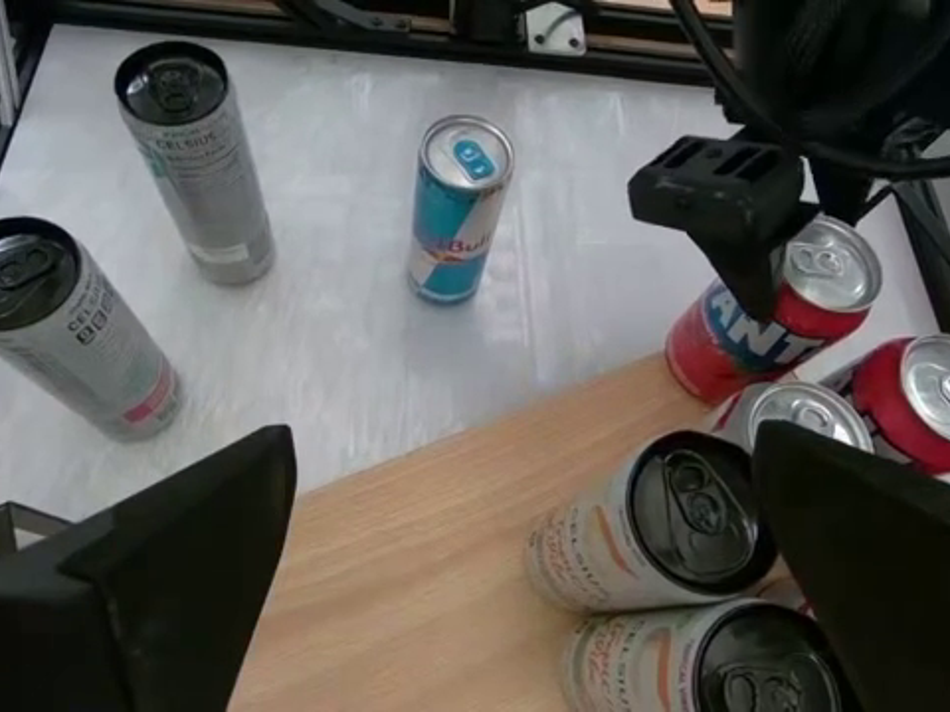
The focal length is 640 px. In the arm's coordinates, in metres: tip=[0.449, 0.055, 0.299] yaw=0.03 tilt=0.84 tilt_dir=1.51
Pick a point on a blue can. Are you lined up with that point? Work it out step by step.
Blue can: pixel (464, 208)
Spot straight below the gripper: (438, 607)
Offset right in the image ≈ 0.006 m
Offset up in the image ≈ 0.196 m
Image right, in the arm's axes = (cos(yaw), sin(yaw)) = (cos(0.03), sin(0.03)) = (1.000, 0.030)
Image up, in the arm's axes = (-sin(yaw), cos(yaw)) = (-0.030, 1.000)
Move = offset right · image right + offset up · image up = 0.006 · (1.000, 0.030) + 0.196 · (-0.030, 1.000) = (0.000, 0.196) m
New position = tip + move = (0.449, 0.055) + (0.000, 0.196) = (0.449, 0.251) m
Distance to move = √(0.000² + 0.196²) = 0.196 m
Lined up (within 0.02 m)? 0.196 ≥ 0.02, so no
